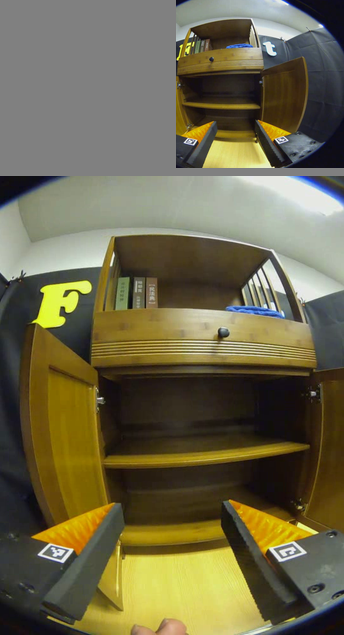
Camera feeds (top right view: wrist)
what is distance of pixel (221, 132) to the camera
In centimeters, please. 45.0 centimeters
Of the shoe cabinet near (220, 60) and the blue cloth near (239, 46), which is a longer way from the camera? the blue cloth
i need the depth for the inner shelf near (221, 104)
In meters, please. 0.433 meters
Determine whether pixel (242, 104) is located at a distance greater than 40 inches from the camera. no
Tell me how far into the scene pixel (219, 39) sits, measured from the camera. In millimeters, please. 698 millimeters
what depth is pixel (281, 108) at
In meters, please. 0.260 meters
